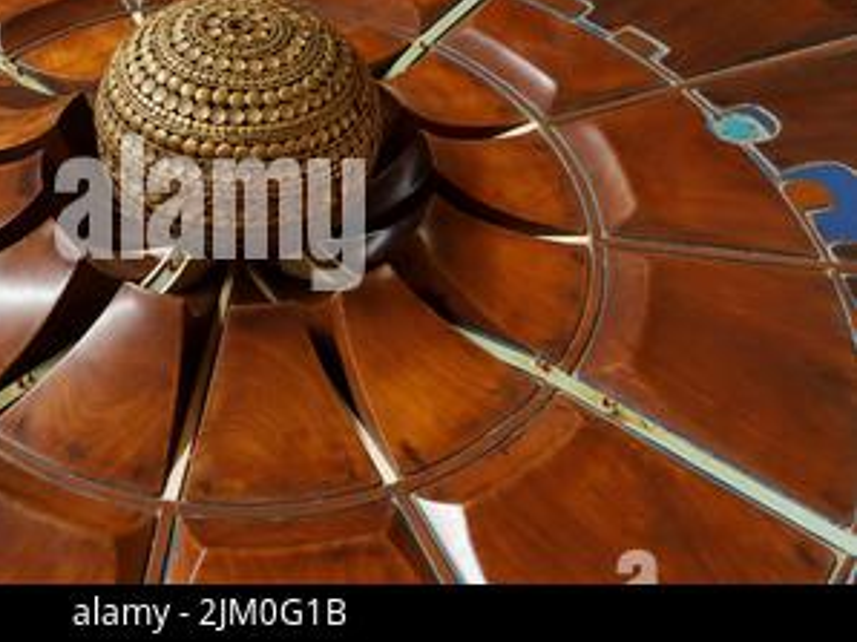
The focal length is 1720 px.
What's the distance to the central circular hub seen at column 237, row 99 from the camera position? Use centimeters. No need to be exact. 176
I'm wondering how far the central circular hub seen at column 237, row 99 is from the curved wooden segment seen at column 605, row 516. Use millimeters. 552
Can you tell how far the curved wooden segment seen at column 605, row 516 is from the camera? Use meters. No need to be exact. 1.69
